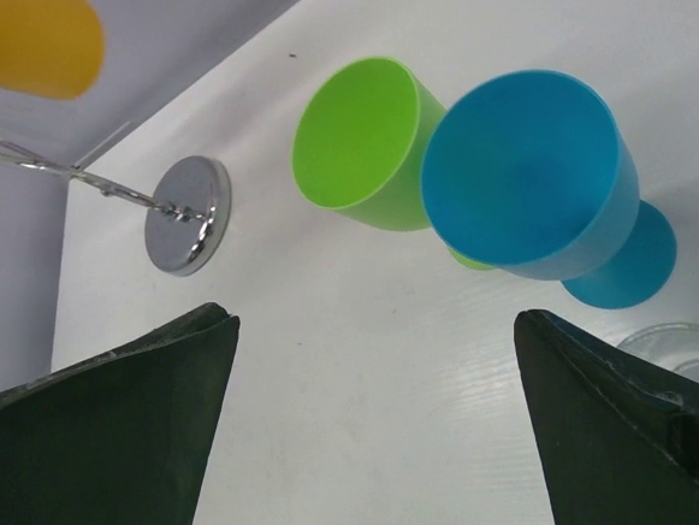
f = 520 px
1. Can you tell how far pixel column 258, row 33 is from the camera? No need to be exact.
Estimated at 65 cm.
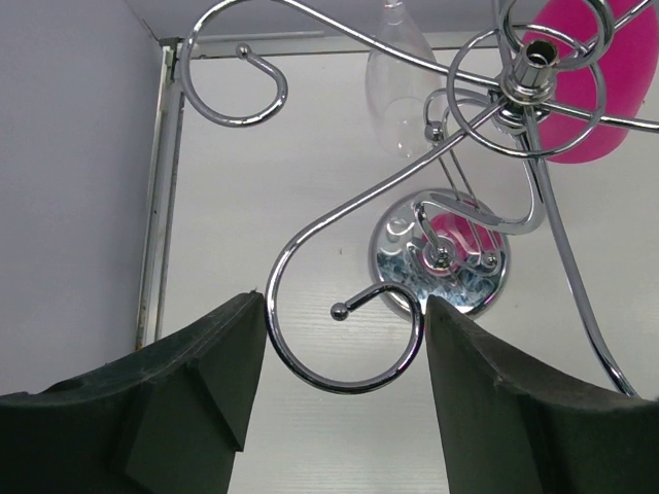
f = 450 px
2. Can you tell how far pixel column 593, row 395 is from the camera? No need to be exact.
Estimated at 6 cm.
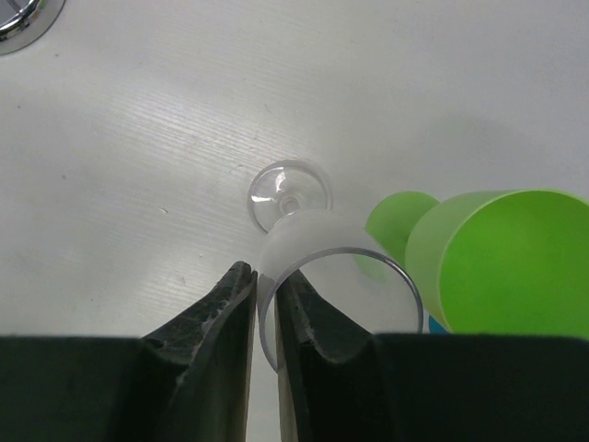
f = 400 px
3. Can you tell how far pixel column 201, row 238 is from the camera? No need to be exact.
Estimated at 34 cm.
